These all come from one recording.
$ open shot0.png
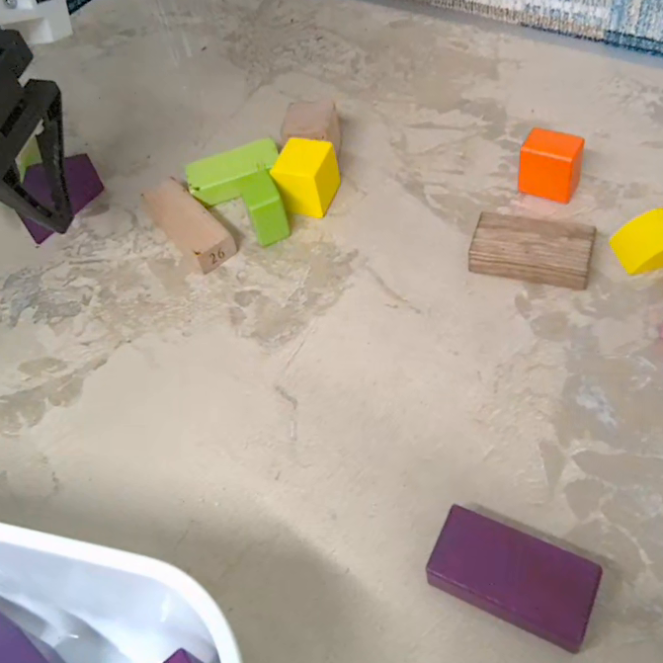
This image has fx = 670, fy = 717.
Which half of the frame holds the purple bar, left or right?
right
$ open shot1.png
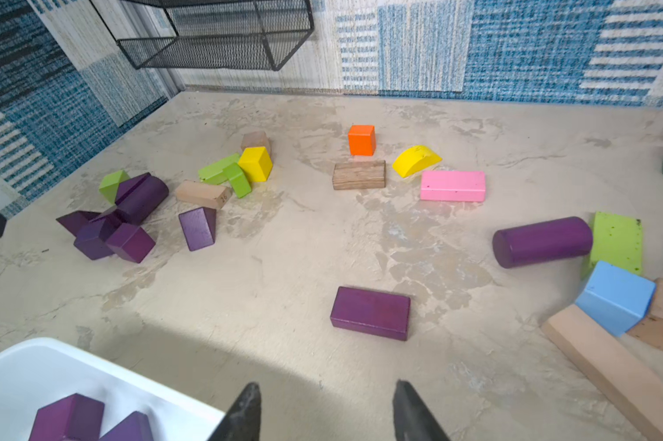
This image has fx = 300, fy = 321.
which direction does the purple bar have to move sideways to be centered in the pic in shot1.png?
right
